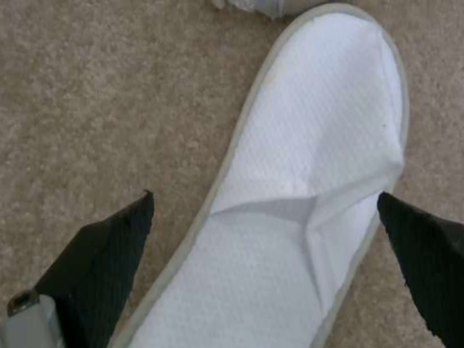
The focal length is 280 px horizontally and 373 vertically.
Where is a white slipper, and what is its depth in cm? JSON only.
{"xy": [239, 310], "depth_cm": 14.1}
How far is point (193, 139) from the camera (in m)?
0.191
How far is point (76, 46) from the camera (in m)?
0.195
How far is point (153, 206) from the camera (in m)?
0.125
